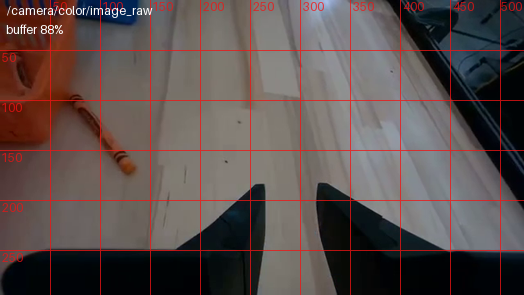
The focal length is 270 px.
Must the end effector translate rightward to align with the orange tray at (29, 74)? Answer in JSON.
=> {"answer": false}
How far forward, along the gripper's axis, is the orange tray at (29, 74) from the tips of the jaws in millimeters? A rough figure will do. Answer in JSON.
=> {"answer_mm": 112}
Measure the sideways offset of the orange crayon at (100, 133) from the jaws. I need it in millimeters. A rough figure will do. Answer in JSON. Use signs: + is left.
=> {"left_mm": 129}
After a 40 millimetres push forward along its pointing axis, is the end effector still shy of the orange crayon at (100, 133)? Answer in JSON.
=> {"answer": true}
